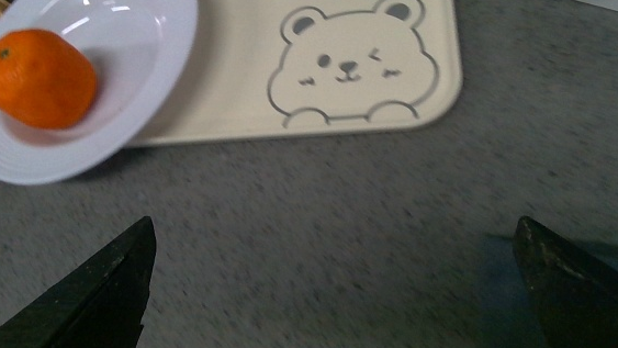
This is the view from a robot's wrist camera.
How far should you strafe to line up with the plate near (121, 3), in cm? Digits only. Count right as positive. -16.3
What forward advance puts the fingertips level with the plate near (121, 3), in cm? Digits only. 32.8
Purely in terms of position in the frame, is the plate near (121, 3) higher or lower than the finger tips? higher
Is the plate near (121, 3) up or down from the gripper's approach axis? down
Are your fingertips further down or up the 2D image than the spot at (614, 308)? up
